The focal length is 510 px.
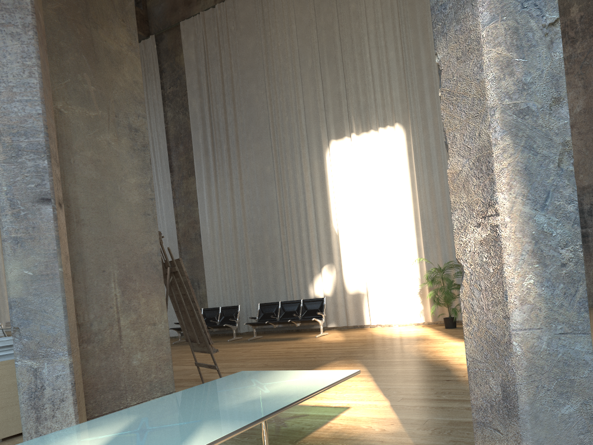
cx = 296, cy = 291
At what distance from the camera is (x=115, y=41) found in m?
4.71

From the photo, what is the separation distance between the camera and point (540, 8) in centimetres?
175

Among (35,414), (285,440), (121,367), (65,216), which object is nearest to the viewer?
(35,414)

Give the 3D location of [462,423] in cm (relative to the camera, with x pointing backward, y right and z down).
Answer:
(-370, 121, 96)

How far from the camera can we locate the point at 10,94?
123 inches

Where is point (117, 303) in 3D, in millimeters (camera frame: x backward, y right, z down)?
(-4472, -1575, 110)

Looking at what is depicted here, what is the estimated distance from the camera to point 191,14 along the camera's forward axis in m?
14.0

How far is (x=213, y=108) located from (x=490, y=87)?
42.3 ft

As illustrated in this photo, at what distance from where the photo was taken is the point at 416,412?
4.13 m

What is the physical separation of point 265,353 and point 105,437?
6855 mm

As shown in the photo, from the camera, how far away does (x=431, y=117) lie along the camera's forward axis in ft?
35.2

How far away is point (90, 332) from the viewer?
421cm

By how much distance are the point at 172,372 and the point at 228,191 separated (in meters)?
9.12

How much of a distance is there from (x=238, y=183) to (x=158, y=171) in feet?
9.77

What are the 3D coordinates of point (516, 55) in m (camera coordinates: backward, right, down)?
(-1.73, 0.75, -0.80)

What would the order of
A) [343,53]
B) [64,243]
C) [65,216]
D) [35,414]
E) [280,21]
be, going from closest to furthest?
[35,414] < [64,243] < [65,216] < [343,53] < [280,21]

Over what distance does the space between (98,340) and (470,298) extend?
332cm

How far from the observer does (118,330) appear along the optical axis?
4457 mm

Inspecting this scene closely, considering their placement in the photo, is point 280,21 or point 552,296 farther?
point 280,21

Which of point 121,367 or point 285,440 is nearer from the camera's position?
point 285,440

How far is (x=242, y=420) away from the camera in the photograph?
2258mm

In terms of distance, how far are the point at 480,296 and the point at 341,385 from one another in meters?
3.81

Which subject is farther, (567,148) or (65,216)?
(65,216)
